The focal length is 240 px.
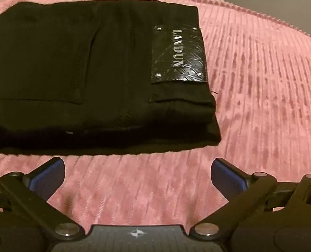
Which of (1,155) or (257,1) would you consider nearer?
(1,155)

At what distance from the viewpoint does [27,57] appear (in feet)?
0.84

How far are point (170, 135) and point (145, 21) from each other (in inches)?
6.08

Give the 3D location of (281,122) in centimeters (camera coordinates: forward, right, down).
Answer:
(28.2, 16.6, -0.1)

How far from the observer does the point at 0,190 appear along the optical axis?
0.08 m

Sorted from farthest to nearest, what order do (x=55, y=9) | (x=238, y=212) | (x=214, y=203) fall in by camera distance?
(x=55, y=9)
(x=214, y=203)
(x=238, y=212)

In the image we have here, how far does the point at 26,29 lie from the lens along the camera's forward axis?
0.928 feet

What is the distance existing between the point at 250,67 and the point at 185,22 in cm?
13.4

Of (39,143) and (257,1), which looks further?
(257,1)

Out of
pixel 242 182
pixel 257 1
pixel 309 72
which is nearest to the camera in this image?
pixel 242 182

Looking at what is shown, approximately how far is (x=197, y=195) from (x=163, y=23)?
0.698 feet

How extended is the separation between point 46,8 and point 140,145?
257 mm

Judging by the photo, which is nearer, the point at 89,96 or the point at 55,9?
the point at 89,96

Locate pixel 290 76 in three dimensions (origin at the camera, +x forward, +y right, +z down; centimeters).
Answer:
(34.8, 22.7, -7.8)

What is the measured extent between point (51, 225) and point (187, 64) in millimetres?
228

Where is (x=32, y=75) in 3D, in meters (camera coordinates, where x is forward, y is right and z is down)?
(0.242, -0.139, -0.055)

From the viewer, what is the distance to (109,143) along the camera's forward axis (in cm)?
24.2

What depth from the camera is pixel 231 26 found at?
17.14 inches

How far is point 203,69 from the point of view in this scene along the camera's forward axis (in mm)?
253

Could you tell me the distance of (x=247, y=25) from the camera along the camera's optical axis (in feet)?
1.47

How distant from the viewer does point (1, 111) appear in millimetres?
216

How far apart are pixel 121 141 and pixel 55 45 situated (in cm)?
14.9

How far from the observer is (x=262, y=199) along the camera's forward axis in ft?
0.25
